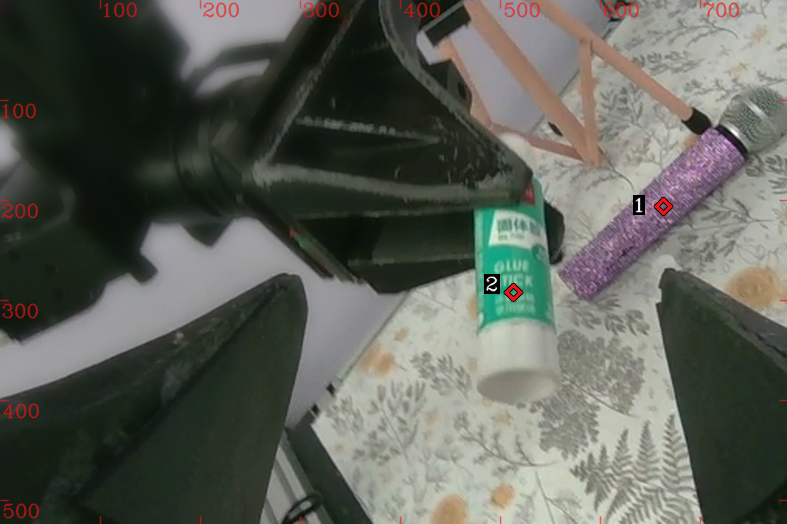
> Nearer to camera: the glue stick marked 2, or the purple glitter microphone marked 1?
The glue stick
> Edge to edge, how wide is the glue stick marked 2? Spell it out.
Two centimetres
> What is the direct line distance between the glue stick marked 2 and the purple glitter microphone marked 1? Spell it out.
Forty-three centimetres
